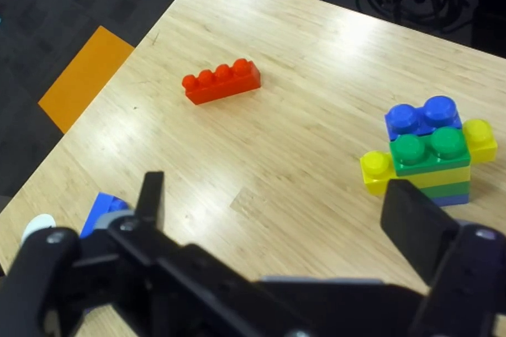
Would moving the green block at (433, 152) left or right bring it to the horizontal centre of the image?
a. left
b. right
a.
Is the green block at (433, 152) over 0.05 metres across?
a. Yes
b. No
b.
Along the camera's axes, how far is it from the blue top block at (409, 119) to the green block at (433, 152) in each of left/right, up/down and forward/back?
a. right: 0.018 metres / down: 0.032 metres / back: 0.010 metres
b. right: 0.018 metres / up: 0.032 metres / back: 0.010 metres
a.
